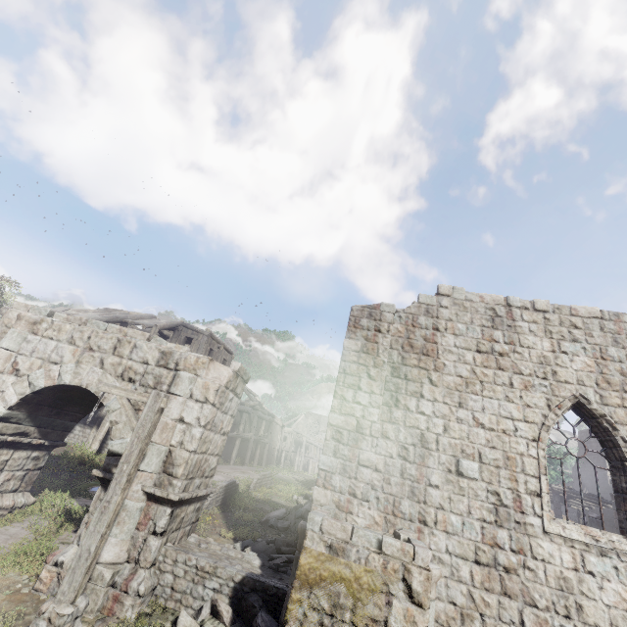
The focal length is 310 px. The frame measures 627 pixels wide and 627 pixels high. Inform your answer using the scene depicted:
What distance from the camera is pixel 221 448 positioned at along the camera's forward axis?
1025 centimetres

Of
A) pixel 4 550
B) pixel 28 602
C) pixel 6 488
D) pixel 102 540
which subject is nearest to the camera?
pixel 102 540

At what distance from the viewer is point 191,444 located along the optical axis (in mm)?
8148

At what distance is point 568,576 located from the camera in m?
6.64

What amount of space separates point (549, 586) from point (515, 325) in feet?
19.9

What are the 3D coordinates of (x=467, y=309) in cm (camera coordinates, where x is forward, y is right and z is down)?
(966, 475, -14)

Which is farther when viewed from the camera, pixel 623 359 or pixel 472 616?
pixel 623 359

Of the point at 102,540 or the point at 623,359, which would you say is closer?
the point at 102,540

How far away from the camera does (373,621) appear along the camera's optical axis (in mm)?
4727

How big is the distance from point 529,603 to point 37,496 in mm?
15659

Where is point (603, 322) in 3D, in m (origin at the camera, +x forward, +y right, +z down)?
(8.92, 8.27, 0.26)

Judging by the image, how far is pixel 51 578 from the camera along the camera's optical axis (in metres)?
6.78

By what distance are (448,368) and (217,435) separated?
280 inches

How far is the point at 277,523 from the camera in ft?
42.7

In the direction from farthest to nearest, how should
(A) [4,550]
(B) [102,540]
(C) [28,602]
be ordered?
(A) [4,550] → (C) [28,602] → (B) [102,540]

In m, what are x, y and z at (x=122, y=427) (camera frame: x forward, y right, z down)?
(8.27, -5.03, 3.01)

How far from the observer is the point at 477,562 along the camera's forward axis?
22.7ft

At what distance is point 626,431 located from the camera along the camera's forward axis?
7.68m

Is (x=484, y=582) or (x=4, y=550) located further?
(x=4, y=550)

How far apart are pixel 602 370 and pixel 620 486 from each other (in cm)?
277

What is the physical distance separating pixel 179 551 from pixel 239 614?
1952mm

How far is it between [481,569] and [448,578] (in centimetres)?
76

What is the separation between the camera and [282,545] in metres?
10.2
